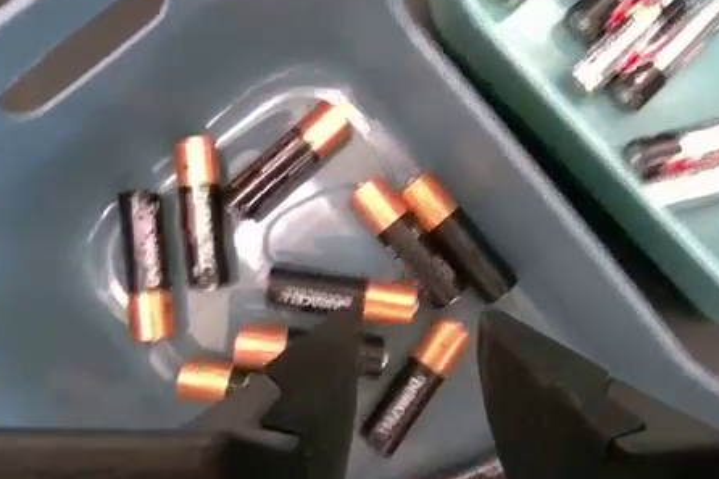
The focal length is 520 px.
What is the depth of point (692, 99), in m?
0.189
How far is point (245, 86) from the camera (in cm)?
17.5
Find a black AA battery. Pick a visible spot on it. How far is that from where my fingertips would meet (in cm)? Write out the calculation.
Where the fingertips would meet: at (418, 337), depth ≈ 11.0 cm
Black AA battery: at (460, 241), depth ≈ 17.2 cm
Ahead = object depth - fingertip depth = 17.2 - 11.0 = 6.2 cm
Right of the fingertips ≈ 1.9 cm
Down from the fingertips ≈ -2.1 cm
Total distance = √(ahead² + right² + down²) = √(6.2² + 1.9² + (-2.1)²) = 6.8 cm
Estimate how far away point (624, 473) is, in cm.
5.6
